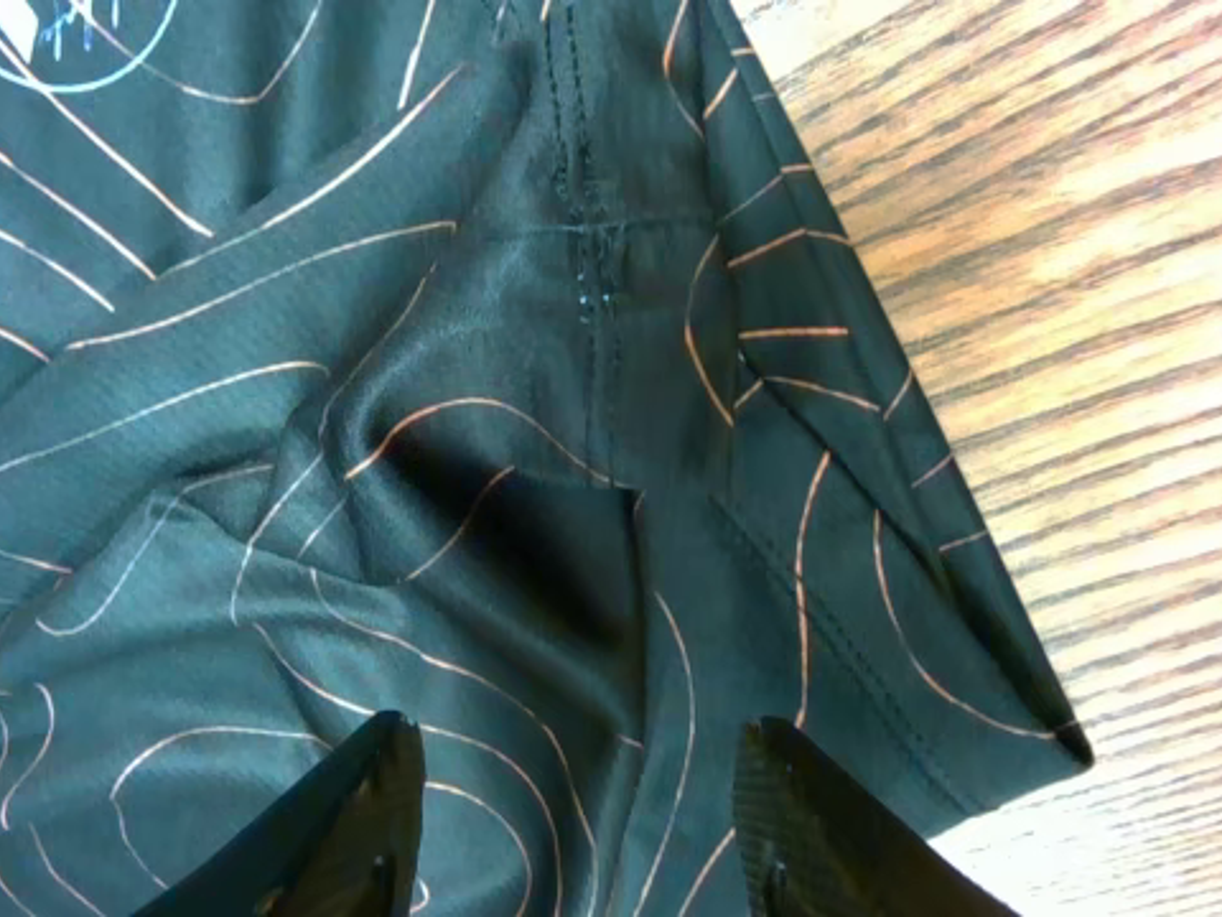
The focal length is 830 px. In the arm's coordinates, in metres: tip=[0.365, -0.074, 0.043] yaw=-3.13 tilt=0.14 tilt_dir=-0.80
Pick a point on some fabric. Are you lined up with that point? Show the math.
Fabric: at (355, 357)
Going straight down, the gripper lands at: (601, 580)
Gap right in the image: about -0.041 m
Gap up in the image: about 0.036 m
Image right, in the arm's axes = (cos(yaw), sin(yaw)) = (cos(-3.13), sin(-3.13)) = (-1.000, -0.012)
Image up, in the arm's axes = (-sin(yaw), cos(yaw)) = (0.012, -1.000)
Move = gap right * image right + gap up * image up = -0.041 * (-1.000, -0.012) + 0.036 * (0.012, -1.000) = (0.041, -0.036) m
New position = tip + move = (0.365, -0.074) + (0.041, -0.036) = (0.406, -0.110) m
Distance to move = sqrt(0.041^2 + (-0.036)^2) = 0.055 m
Lined up (within 0.02 m)? 0.055 >= 0.02, so no
